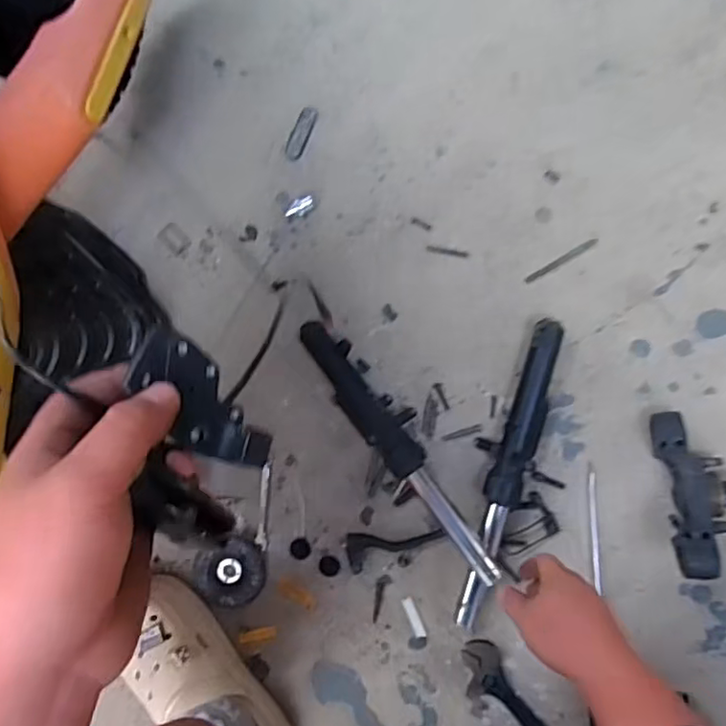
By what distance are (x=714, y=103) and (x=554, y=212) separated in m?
0.223

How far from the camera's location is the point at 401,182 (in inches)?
29.99

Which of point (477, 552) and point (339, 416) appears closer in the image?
point (477, 552)

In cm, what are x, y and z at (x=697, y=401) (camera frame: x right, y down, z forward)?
(38.0, 4.4, 69.8)

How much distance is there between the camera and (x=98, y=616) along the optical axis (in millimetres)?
238

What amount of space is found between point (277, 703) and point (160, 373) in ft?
1.935

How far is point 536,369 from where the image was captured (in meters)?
0.689

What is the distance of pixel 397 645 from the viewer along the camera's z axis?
2.371ft

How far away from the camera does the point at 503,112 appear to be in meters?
0.752

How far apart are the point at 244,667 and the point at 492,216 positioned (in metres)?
0.610

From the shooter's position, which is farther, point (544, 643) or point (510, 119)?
point (510, 119)

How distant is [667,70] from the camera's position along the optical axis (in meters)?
0.734

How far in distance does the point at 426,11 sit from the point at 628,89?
0.877 feet

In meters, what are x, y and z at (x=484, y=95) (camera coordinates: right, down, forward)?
(0.149, -0.329, 0.755)

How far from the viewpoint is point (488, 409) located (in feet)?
2.391

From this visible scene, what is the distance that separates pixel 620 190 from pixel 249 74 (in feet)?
1.613

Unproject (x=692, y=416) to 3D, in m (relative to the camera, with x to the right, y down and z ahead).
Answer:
(0.375, 0.060, 0.699)

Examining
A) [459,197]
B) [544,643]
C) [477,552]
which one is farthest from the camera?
[459,197]

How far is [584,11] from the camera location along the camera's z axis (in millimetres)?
748

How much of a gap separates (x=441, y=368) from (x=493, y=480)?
147 mm

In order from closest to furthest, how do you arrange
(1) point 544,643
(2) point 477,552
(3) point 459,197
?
(1) point 544,643 → (2) point 477,552 → (3) point 459,197

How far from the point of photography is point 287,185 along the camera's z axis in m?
0.782

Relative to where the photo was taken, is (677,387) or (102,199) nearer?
(677,387)
